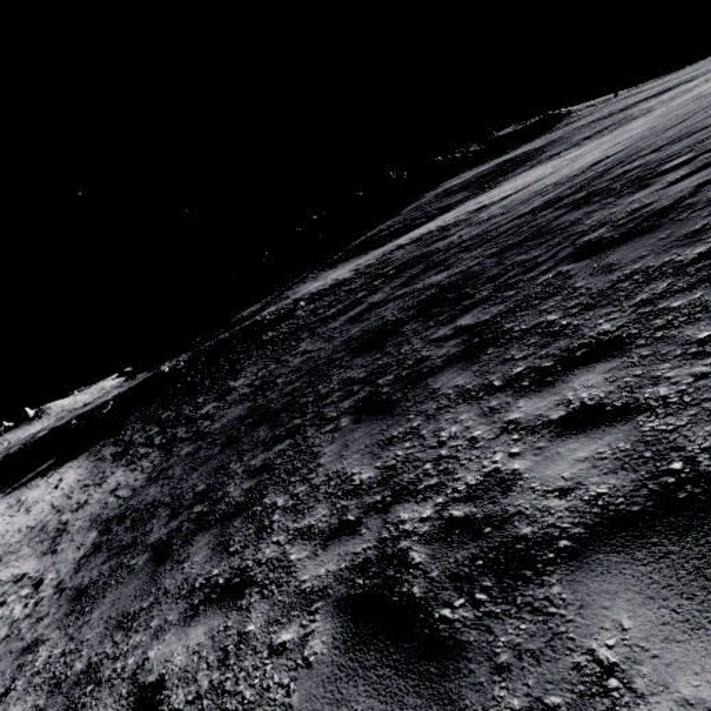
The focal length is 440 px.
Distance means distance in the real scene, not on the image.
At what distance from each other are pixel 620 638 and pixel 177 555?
6.33 metres

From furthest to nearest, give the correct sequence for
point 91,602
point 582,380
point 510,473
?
point 91,602, point 582,380, point 510,473

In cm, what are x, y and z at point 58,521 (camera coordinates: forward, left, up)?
(1528, 1002, -558)

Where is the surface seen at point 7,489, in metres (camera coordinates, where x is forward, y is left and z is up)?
(27.83, 21.40, -8.23)

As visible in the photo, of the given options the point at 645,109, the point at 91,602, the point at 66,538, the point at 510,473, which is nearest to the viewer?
the point at 510,473

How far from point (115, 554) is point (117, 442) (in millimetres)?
16322

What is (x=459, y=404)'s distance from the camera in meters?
4.94

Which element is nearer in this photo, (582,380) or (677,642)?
(677,642)

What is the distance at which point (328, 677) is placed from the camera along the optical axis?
8.66 ft

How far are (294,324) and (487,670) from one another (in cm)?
2326

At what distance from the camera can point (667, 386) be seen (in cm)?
293

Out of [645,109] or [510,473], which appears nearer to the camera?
[510,473]

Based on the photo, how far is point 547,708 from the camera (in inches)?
68.7

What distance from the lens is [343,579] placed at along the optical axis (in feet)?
11.2

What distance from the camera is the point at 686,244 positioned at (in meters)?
4.67

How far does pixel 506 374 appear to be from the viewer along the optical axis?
4835mm

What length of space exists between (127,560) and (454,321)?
7.30 meters

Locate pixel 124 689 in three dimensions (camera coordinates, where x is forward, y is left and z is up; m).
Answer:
(4.14, 2.09, -3.02)

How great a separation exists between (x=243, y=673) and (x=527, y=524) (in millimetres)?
2261

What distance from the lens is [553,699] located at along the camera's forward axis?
176 cm

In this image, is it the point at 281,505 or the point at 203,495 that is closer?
the point at 281,505

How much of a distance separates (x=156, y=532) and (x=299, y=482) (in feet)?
14.0

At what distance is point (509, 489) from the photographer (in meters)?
3.06
